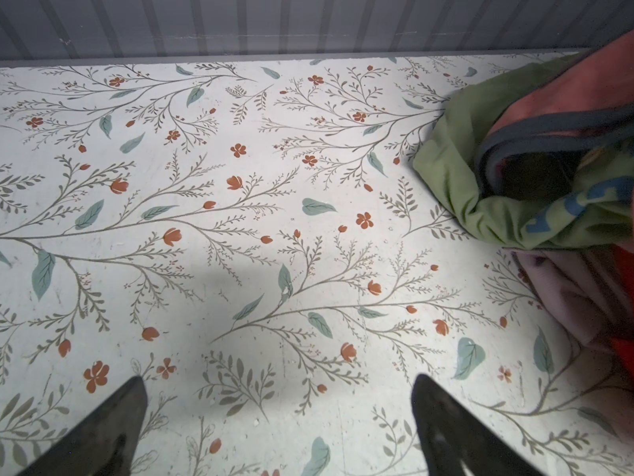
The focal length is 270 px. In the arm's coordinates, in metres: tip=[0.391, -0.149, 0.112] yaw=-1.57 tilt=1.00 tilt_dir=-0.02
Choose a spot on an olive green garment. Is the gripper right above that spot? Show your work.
Olive green garment: pixel (583, 219)
Going straight down, the gripper lands at: (268, 399)
Error right in the image ≈ 0.219 m
Error up in the image ≈ 0.102 m
Image right, in the arm's axes = (cos(yaw), sin(yaw)) = (cos(-1.57), sin(-1.57)) = (0.001, -1.000)
Image up, in the arm's axes = (-sin(yaw), cos(yaw)) = (1.000, 0.001)
Move = error right · image right + error up · image up = 0.219 · (0.001, -1.000) + 0.102 · (1.000, 0.001) = (0.102, -0.219) m
New position = tip + move = (0.391, -0.149) + (0.102, -0.219) = (0.493, -0.368) m
Distance to move = √(0.102² + (-0.219)²) = 0.242 m
Lined up (within 0.02 m)? 0.242 ≥ 0.02, so no
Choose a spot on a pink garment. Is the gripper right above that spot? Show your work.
Pink garment: pixel (575, 280)
Going straight down, the gripper lands at: (268, 399)
Error right in the image ≈ 0.237 m
Error up in the image ≈ 0.074 m
Image right, in the arm's axes = (cos(yaw), sin(yaw)) = (cos(-1.57), sin(-1.57)) = (0.001, -1.000)
Image up, in the arm's axes = (-sin(yaw), cos(yaw)) = (1.000, 0.001)
Move = error right · image right + error up · image up = 0.237 · (0.001, -1.000) + 0.074 · (1.000, 0.001) = (0.074, -0.237) m
New position = tip + move = (0.391, -0.149) + (0.074, -0.237) = (0.465, -0.386) m
Distance to move = √(0.074² + (-0.237)²) = 0.248 m
Lined up (within 0.02 m)? 0.248 ≥ 0.02, so no
